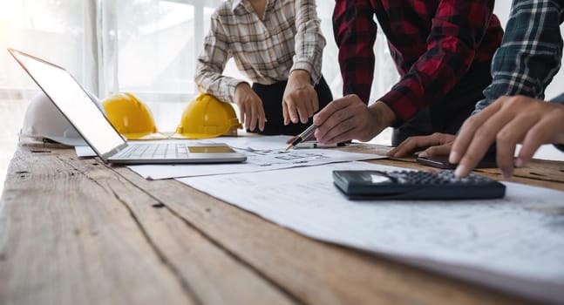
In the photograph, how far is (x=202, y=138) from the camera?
49.2 inches

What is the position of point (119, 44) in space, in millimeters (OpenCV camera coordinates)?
(-940, -629, 2195)

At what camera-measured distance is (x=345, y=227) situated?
26 centimetres

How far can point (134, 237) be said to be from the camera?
0.81 ft

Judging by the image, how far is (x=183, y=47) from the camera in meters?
2.38

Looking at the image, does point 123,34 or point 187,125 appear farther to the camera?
point 123,34

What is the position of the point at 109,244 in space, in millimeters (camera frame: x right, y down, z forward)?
(-106, 56, 233)

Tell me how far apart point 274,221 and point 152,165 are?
358 millimetres

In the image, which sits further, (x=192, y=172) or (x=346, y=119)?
(x=346, y=119)

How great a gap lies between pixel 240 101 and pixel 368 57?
436 millimetres

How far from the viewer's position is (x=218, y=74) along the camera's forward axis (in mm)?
1442

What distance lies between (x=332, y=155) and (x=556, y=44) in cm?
45

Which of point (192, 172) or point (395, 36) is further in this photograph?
point (395, 36)

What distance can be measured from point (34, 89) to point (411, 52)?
196 cm

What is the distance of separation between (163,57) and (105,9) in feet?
1.32

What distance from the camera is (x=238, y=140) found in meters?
1.15

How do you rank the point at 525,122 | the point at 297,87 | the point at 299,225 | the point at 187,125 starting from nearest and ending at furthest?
the point at 299,225 < the point at 525,122 < the point at 297,87 < the point at 187,125

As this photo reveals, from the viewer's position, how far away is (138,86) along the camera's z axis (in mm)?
2283

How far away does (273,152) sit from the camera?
0.79m

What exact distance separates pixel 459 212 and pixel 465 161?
0.06 meters

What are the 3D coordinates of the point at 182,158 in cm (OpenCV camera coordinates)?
(-16, 1, 59)

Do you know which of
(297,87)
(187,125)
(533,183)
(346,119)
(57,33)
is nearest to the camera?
(533,183)

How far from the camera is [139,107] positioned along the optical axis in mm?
1352
